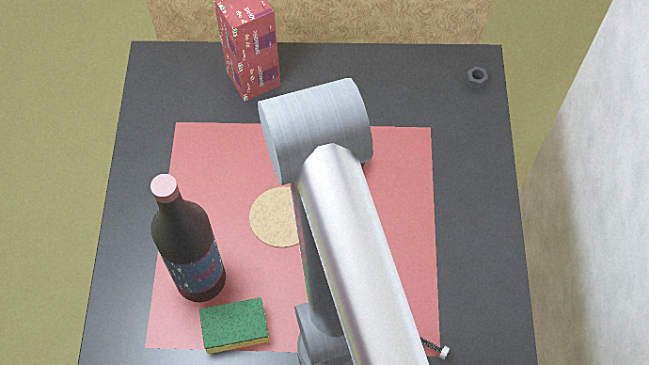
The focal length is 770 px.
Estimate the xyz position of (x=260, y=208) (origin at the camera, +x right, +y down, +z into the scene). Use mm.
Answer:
(-101, 41, 1203)

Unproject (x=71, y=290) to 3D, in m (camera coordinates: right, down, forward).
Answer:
(-0.685, 0.291, 2.064)

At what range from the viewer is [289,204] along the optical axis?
1.206m

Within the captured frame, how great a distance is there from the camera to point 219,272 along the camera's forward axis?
43.22 inches

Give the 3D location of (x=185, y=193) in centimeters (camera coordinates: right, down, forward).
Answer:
(-22.1, 1.7, 122.0)

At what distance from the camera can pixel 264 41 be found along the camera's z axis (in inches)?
47.12

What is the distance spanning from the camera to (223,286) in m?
1.144

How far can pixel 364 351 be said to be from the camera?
0.628 metres

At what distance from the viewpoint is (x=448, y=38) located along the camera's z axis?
1597mm

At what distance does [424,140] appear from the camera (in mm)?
1266

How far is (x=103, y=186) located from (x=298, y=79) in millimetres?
1084

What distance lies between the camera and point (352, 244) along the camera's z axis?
64.4 centimetres

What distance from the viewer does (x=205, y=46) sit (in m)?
1.358

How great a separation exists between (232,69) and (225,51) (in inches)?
1.24
